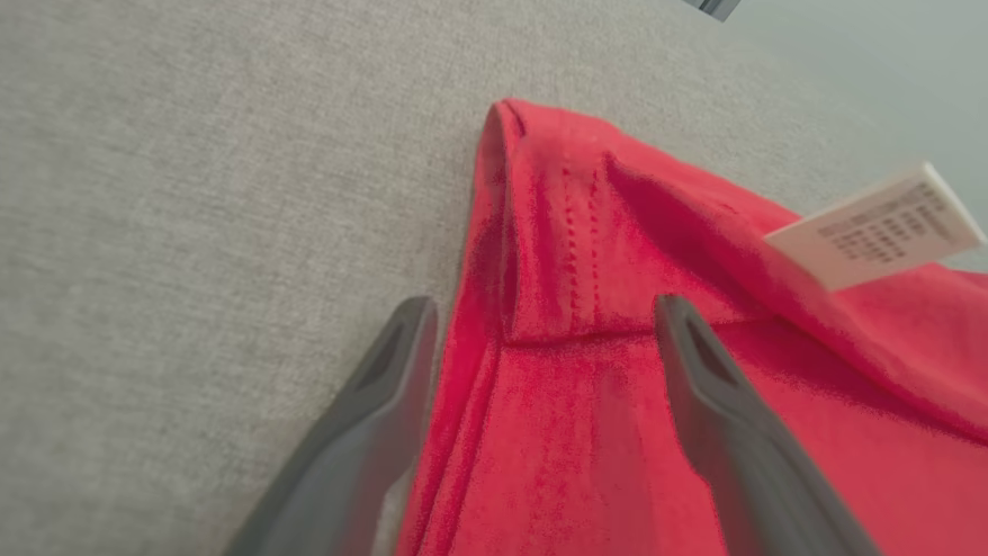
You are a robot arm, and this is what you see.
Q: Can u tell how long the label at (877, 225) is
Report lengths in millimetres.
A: 34 millimetres.
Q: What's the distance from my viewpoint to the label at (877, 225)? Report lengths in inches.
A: 4.1 inches.
